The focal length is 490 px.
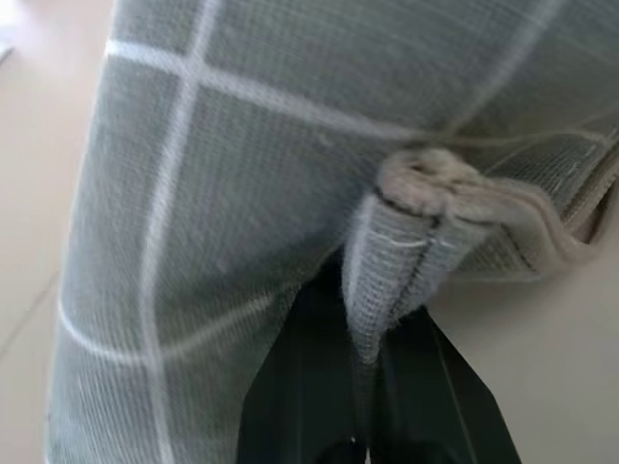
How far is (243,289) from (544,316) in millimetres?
57

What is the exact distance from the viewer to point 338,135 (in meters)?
0.062

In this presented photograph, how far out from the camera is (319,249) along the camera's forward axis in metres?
0.073

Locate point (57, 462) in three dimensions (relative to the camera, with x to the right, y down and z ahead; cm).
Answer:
(-5.5, 5.0, 10.2)

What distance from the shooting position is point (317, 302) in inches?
2.83

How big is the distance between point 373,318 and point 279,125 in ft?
0.093

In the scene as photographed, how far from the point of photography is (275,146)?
0.204 ft

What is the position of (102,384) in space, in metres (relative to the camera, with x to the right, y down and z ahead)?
(-0.035, 0.026, 0.080)

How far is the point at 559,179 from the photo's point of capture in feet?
0.298

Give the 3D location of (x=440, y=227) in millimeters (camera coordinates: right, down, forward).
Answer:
(16, 0, 60)

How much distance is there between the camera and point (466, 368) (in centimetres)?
6.2

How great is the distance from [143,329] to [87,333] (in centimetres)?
1.0

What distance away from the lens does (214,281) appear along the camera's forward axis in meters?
0.071

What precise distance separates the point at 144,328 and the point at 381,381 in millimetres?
37

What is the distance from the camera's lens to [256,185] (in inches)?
2.53

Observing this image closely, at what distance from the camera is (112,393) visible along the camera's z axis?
0.081 m

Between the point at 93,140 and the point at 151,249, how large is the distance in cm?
1.7

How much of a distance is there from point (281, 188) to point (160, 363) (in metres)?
0.036

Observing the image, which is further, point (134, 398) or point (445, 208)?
point (134, 398)

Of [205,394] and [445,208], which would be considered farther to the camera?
[205,394]
